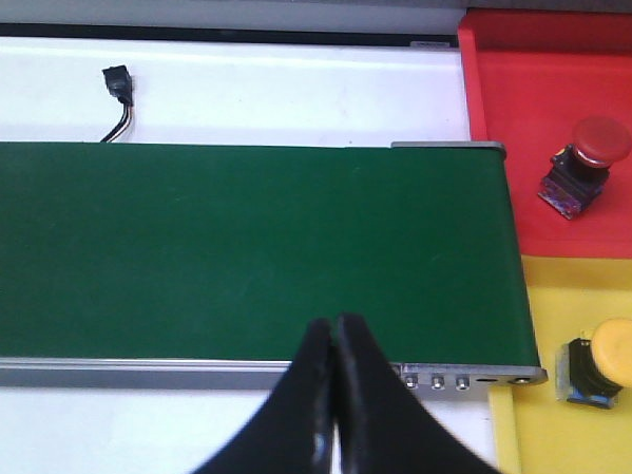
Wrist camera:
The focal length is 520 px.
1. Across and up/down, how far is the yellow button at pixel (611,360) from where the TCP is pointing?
Translate 0.143m to the right and 0.098m down.
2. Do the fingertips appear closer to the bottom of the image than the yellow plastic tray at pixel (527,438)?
No.
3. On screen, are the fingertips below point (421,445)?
No.
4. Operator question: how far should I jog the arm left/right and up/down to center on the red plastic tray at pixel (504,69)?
I'd say 0.155m to the right and 0.028m up.
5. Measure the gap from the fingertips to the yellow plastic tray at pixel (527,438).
Approximately 0.265m.
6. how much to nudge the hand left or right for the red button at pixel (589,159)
0.166m to the right.
